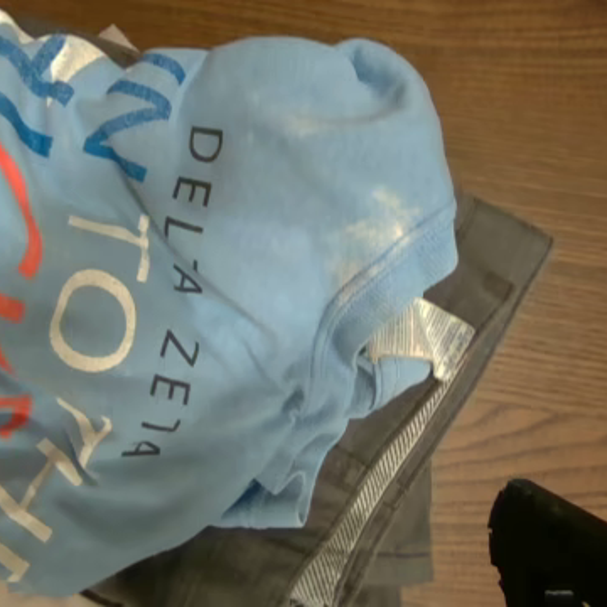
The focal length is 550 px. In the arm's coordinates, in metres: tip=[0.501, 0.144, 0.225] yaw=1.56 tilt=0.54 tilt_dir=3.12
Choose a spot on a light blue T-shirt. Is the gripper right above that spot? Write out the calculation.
Light blue T-shirt: at (142, 236)
Spot straight below the gripper: (230, 417)
Gap right in the image ≈ -0.033 m
Gap up in the image ≈ 0.066 m
Image right, in the arm's axes = (cos(yaw), sin(yaw)) = (cos(1.56), sin(1.56)) = (0.011, 1.000)
Image up, in the arm's axes = (-sin(yaw), cos(yaw)) = (-1.000, 0.011)
Move = gap right × image right + gap up × image up = -0.033 × (0.011, 1.000) + 0.066 × (-1.000, 0.011) = (-0.066, -0.032) m
Goal = tip + move = (0.501, 0.144) + (-0.066, -0.032) = (0.435, 0.112) m
Distance to move = √((-0.066)² + (-0.032)²) = 0.073 m
Lined up (within 0.02 m)? 0.073 ≥ 0.02, so no
